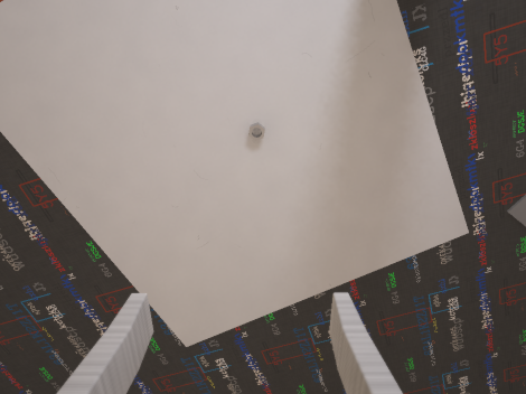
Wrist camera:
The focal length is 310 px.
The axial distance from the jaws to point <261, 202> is 8.9 in.
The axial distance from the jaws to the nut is 8.6 in.
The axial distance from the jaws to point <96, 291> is 8.7 in.
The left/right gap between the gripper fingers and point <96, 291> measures 8.3 in left.
